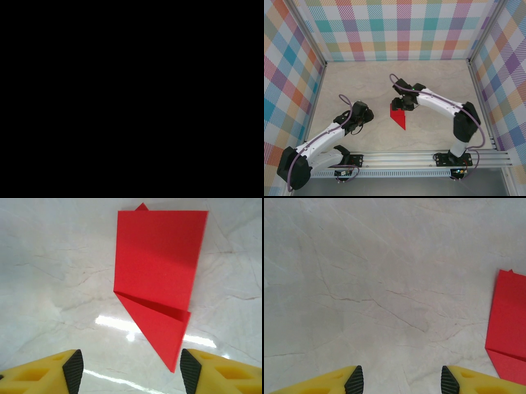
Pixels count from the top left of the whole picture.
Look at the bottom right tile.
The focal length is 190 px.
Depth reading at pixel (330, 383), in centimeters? 7.1 centimetres
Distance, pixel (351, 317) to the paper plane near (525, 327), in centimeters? 20.3 centimetres
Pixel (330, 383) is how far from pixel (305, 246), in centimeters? 12.7 centimetres
